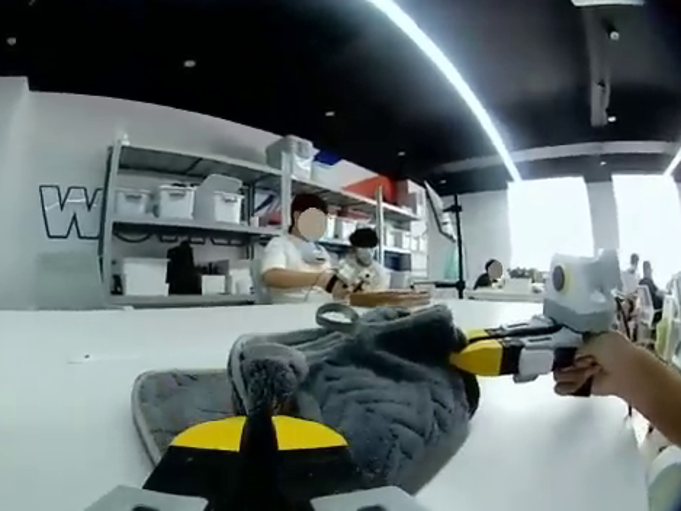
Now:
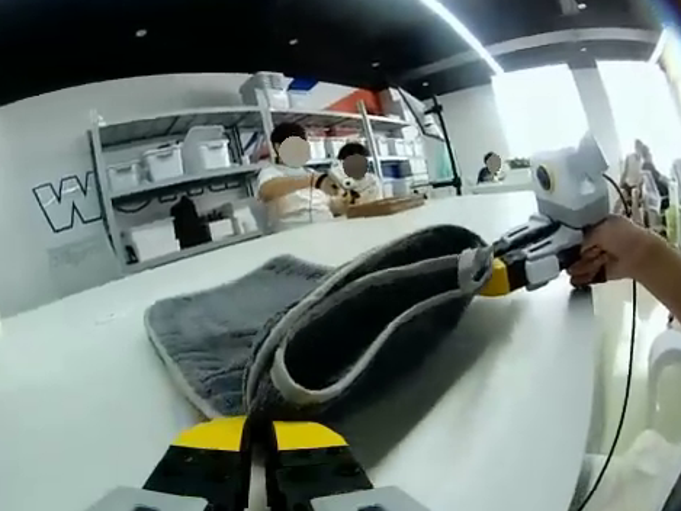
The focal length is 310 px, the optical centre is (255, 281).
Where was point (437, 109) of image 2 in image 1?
[456, 209]
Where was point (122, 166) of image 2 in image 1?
[133, 192]
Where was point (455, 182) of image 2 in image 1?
[458, 284]
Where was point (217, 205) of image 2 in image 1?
[214, 259]
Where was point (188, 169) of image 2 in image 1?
[196, 214]
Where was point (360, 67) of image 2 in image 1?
[386, 153]
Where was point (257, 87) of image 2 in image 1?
[284, 151]
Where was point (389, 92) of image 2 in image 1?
[407, 183]
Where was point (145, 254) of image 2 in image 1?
[132, 289]
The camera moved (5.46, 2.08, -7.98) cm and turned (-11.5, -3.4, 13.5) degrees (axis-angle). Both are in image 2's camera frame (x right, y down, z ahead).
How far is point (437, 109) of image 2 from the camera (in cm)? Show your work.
In image 1: (456, 209)
Lens distortion: too large to triangulate
Depth ≈ 161.0 cm
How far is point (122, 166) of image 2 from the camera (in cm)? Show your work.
In image 1: (133, 192)
Lens distortion: too large to triangulate
Depth ≈ 211.0 cm
